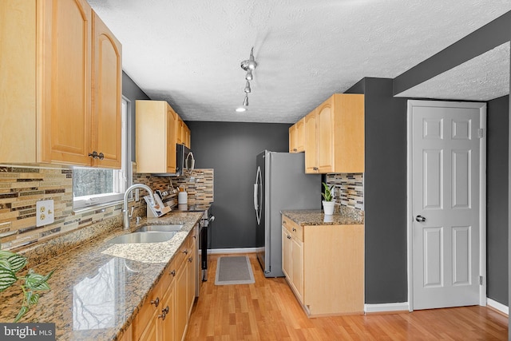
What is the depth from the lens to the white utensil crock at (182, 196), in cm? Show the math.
Edges: (182, 185), (182, 211)
Real span across the line of sight ~ 39.9 cm
Apparent span = 211 - 185 = 26 px
Focal length ~ 280 px
Distance from the camera = focal length * real span / apparent span = 280 * 39.9 / 26 = 429.7 cm
